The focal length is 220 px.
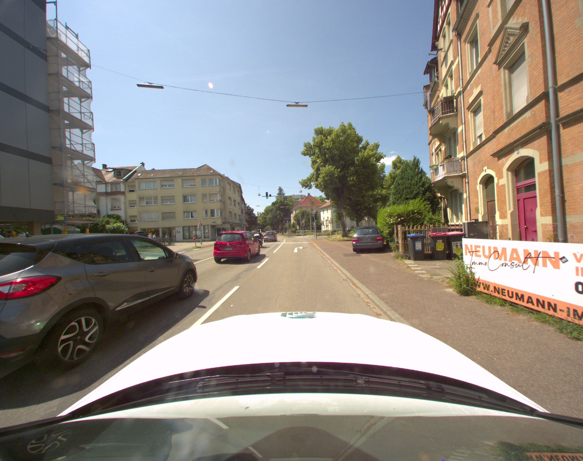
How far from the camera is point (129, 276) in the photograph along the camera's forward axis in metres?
3.44

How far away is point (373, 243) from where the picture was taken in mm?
11854

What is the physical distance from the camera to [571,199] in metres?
5.63

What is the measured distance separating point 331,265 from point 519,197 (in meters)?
6.99

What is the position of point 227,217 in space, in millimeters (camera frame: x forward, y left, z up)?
(43053, 13537, 2358)

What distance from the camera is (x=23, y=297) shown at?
2.24 meters

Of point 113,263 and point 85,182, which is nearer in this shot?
point 113,263

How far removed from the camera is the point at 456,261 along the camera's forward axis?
485cm

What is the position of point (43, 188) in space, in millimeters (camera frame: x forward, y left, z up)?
(11355, 13120, 2074)

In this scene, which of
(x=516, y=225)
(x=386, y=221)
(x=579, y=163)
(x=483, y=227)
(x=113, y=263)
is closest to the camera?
(x=113, y=263)

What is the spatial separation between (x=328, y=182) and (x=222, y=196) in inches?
1120

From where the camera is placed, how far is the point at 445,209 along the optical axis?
15.8 metres

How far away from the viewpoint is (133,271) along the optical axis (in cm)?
353

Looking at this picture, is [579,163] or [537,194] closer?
[579,163]

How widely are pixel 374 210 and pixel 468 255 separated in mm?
25771

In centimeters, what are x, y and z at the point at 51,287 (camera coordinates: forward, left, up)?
(246, 275, -64)

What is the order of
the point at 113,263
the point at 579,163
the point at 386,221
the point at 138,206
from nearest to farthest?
the point at 113,263 → the point at 579,163 → the point at 386,221 → the point at 138,206

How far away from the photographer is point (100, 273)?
9.85 ft

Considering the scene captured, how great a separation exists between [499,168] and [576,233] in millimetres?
3688

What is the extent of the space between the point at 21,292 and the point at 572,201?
10.5m

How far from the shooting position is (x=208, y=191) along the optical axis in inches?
1595

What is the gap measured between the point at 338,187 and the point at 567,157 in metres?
18.3

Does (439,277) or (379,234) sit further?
(379,234)
